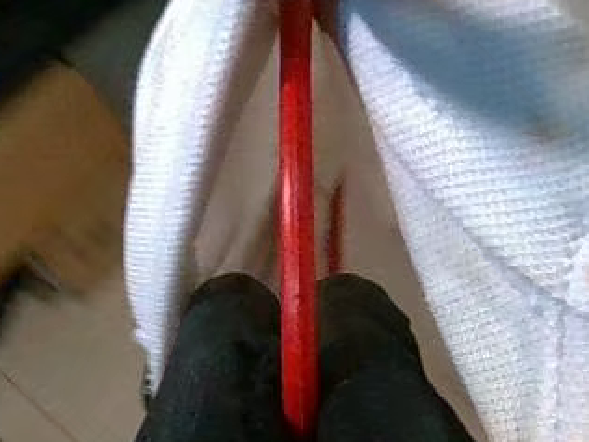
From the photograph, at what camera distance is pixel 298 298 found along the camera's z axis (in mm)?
72

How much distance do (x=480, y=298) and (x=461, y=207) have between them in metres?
0.01

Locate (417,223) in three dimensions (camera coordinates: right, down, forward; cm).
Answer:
(1.4, 0.0, 9.0)

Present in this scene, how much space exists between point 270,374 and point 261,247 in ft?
0.13

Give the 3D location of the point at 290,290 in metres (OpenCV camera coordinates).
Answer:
(0.000, 0.007, 0.072)

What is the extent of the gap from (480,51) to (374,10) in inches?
0.52

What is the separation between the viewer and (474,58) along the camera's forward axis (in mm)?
82

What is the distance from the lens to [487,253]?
0.270 feet

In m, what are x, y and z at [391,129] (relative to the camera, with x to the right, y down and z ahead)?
(0.011, -0.011, 0.089)

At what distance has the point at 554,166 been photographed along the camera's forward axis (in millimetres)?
78

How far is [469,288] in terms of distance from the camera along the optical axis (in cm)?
8.5

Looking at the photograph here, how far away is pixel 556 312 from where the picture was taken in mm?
77

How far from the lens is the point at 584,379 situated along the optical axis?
0.250ft

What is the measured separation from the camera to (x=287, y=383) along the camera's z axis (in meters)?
0.07

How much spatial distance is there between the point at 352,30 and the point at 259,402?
0.151ft

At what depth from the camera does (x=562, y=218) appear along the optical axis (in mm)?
77
